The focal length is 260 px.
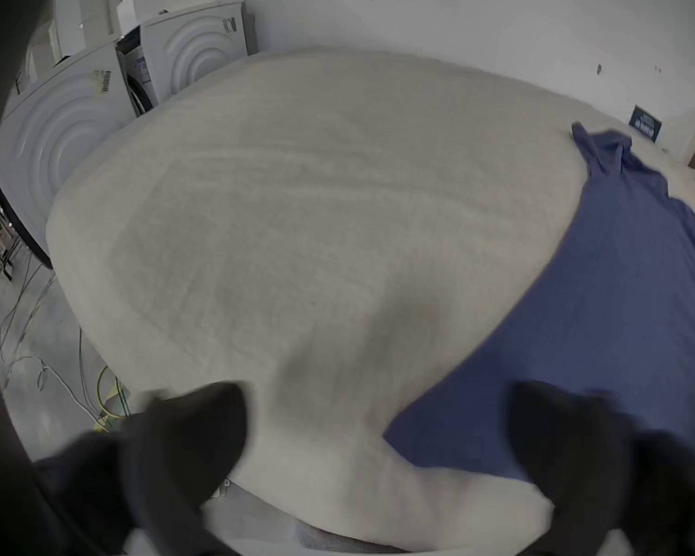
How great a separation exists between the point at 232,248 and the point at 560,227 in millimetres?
326

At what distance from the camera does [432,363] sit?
0.155 m

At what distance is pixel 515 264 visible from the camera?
0.191m

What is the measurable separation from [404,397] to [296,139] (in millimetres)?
325

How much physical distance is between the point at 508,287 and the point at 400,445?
141mm

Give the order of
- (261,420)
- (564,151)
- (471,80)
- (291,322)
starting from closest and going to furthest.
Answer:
1. (261,420)
2. (291,322)
3. (564,151)
4. (471,80)

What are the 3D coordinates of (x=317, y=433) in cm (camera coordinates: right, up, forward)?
(-2.0, -9.1, 13.8)

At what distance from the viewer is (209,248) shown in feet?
0.720

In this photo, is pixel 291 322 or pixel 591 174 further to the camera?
pixel 591 174

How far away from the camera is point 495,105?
0.393 meters

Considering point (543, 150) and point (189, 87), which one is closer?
point (543, 150)

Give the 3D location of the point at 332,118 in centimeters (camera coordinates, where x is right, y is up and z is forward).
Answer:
(-2.8, 23.9, 34.7)

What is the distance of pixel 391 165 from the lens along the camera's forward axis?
27.0 cm

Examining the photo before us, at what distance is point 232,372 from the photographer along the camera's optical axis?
0.523 ft

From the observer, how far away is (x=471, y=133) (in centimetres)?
31.4

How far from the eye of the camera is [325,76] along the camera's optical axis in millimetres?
495

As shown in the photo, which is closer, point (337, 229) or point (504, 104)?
point (337, 229)

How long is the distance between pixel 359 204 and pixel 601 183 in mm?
367

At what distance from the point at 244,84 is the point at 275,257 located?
24.15 inches

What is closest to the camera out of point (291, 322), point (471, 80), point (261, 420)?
point (261, 420)

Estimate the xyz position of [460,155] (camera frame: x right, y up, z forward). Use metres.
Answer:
(0.137, 0.151, 0.279)

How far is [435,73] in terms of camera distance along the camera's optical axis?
0.525m

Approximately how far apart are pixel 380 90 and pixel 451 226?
0.381m
